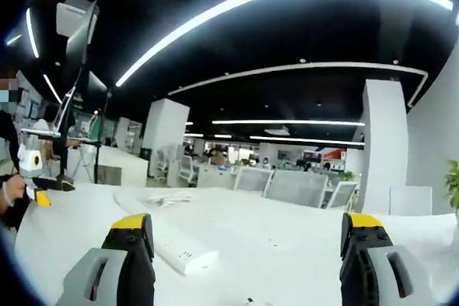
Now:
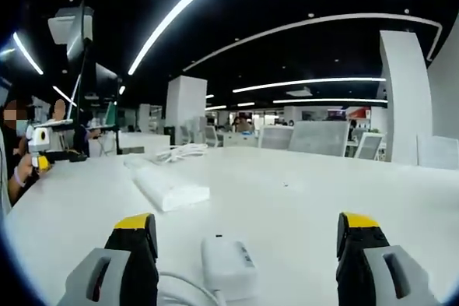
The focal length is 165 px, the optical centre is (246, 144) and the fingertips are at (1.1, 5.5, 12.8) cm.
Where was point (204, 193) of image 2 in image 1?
[214, 257]
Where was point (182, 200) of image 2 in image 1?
[197, 265]
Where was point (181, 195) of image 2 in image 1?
[199, 262]
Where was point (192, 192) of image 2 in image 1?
[204, 258]
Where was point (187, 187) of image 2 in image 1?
[201, 253]
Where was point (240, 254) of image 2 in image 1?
out of view
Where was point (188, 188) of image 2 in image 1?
[204, 256]
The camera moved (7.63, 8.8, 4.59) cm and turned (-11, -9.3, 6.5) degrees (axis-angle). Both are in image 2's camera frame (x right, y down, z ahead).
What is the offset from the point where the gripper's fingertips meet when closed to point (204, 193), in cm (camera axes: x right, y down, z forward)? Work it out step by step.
In image 1: (214, 257)
Lens distortion: large, but it has little effect on this depth
With the camera's turn undone = (214, 257) rotated by (11, 9.3, -6.5) degrees = (253, 216)
Disparity in x = 253 - 204 = 49 px
Pixels from centre = 253 - 246 = 7 px
Depth = (focal length * move right - pixels from centre * move ahead) / disparity = (165 * 7.63 - 7 * 4.59) / 49 = (1258.95 - 32.13) / 49 = 1226.82 / 49 = 25.0 cm
Right of the camera ≈ -6.8 cm
Down from the camera ≈ 7.8 cm
From the fingertips = (right, down, depth) - fingertips = (-6.8, 7.8, 25.0) - (1.1, 5.5, 12.8) = (-7.9, 2.3, 12.2) cm
Between the fingers? no
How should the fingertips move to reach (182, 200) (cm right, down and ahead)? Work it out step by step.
In image 1: (197, 265)
Lens distortion: large, but it has little effect on this depth
With the camera's turn undone = (197, 265) rotated by (11, 9.3, -6.5) degrees = (239, 222)
Disparity in x = 239 - 182 = 57 px
Pixels from centre = 239 - 246 = -7 px
Depth = (focal length * move right - pixels from centre * move ahead) / disparity = (165 * 7.63 - (-7) * 4.59) / 57 = (1258.95 - (-32.13)) / 57 = 1291.08 / 57 = 22.7 cm
Right of the camera ≈ -9.8 cm
Down from the camera ≈ 8.4 cm
From the fingertips = (right, down, depth) - fingertips = (-9.8, 8.4, 22.7) - (1.1, 5.5, 12.8) = (-10.9, 2.9, 9.9) cm
Between the fingers? no
